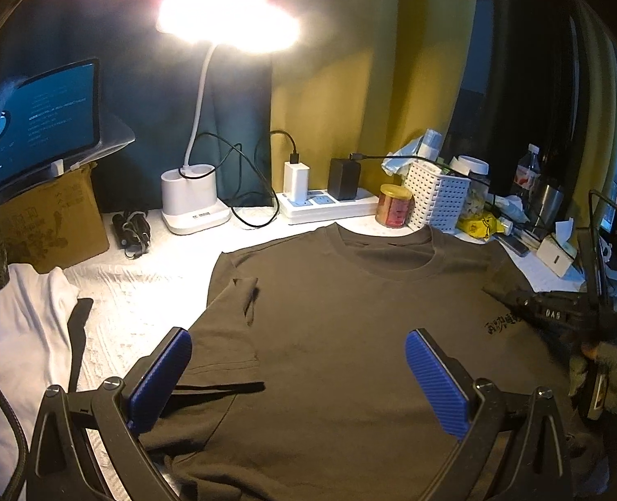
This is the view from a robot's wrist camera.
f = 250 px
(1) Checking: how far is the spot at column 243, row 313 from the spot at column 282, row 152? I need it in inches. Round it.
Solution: Best guess: 11 in.
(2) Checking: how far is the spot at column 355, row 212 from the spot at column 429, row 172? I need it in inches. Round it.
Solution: Best guess: 6 in.
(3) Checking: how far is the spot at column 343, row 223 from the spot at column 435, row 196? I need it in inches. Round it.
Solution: Best guess: 6 in.
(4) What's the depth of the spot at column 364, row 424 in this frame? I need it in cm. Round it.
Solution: The depth is 15 cm.
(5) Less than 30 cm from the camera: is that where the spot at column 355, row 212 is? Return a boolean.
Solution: False
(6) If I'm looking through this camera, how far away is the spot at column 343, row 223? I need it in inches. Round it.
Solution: I'd estimate 16 in.
